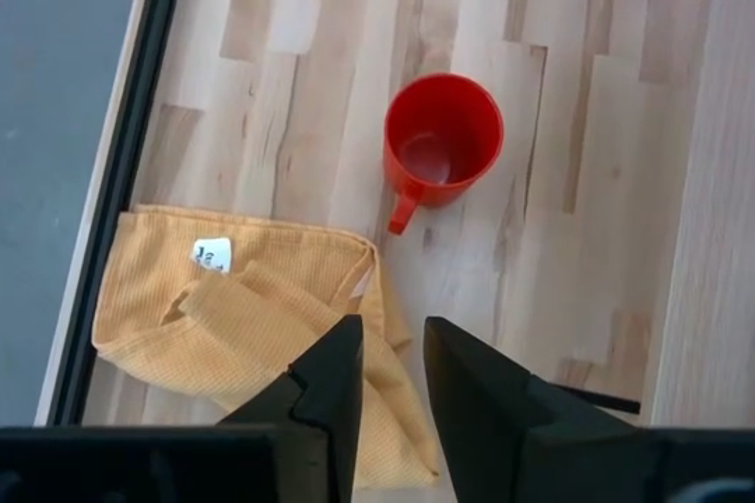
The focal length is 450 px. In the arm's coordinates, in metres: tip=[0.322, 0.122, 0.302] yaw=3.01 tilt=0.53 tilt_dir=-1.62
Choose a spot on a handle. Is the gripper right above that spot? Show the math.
Handle: at (407, 204)
Going straight down, the gripper lands at: (384, 338)
Gap right in the picture ≈ 0.020 m
Gap up in the picture ≈ 0.105 m
Picture right, in the arm's axes = (cos(yaw), sin(yaw)) = (cos(3.01), sin(3.01)) = (-0.991, 0.131)
Picture up, in the arm's axes = (-sin(yaw), cos(yaw)) = (-0.131, -0.991)
Move = gap right * picture right + gap up * picture up = 0.020 * (-0.991, 0.131) + 0.105 * (-0.131, -0.991) = (-0.034, -0.101) m
Goal = tip + move = (0.322, 0.122) + (-0.034, -0.101) = (0.288, 0.021) m
Length of the move = sqrt((-0.034)^2 + (-0.101)^2) = 0.107 m
Lined up (within 0.02 m)? 0.107 >= 0.02, so no
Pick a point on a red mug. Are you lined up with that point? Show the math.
Red mug: at (443, 126)
Going straight down, the gripper lands at: (384, 338)
Gap right in the picture ≈ 0.056 m
Gap up in the picture ≈ 0.181 m
Picture right, in the arm's axes = (cos(yaw), sin(yaw)) = (cos(3.01), sin(3.01)) = (-0.991, 0.131)
Picture up, in the arm's axes = (-sin(yaw), cos(yaw)) = (-0.131, -0.991)
Move = gap right * picture right + gap up * picture up = 0.056 * (-0.991, 0.131) + 0.181 * (-0.131, -0.991) = (-0.079, -0.172) m
Goal = tip + move = (0.322, 0.122) + (-0.079, -0.172) = (0.243, -0.050) m
Length of the move = sqrt((-0.079)^2 + (-0.172)^2) = 0.189 m
Lined up (within 0.02 m)? 0.189 >= 0.02, so no
